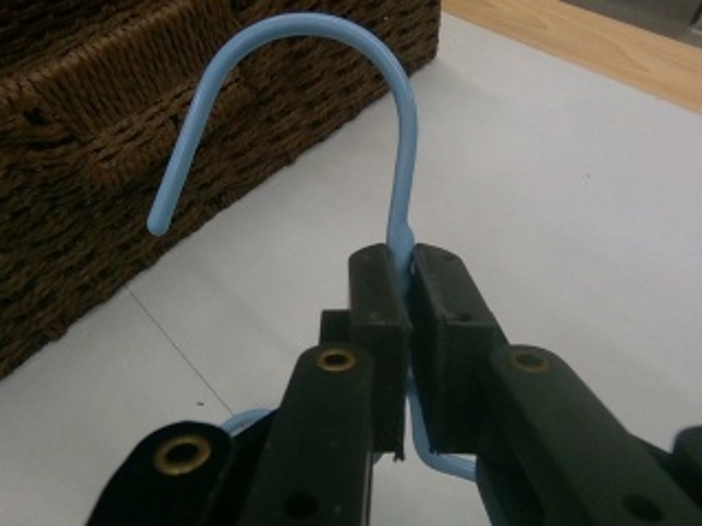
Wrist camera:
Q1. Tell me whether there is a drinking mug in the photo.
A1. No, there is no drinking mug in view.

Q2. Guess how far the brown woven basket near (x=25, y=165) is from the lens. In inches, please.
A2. 6.8 inches

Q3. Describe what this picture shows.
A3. A dark gripper holds a light blue hanger by the base of its hook above a white surface, with a brown woven basket behind it.

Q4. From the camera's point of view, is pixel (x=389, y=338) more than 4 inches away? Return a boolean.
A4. false

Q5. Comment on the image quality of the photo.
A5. The photo is somewhat soft and grainy, with muted lighting.

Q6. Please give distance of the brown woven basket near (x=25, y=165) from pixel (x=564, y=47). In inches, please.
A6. 13.9 inches

